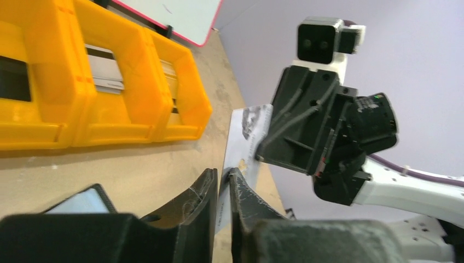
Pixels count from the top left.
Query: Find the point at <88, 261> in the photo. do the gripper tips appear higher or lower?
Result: The gripper tips are higher in the photo.
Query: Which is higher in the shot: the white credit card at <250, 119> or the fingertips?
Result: In the shot, the white credit card at <250, 119> appears higher than the fingertips.
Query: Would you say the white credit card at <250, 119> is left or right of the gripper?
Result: Confirmed: right.
